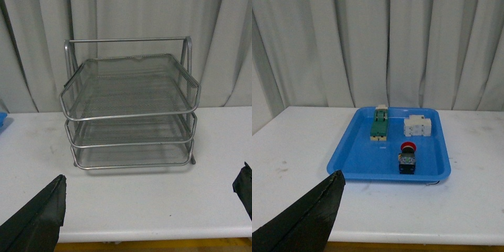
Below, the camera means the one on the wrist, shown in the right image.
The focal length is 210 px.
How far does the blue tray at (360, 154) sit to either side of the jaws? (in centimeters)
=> 12.4 centimeters left.
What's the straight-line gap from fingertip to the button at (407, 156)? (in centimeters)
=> 36.8 centimeters.
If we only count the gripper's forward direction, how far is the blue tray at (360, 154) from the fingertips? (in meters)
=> 0.343 meters.
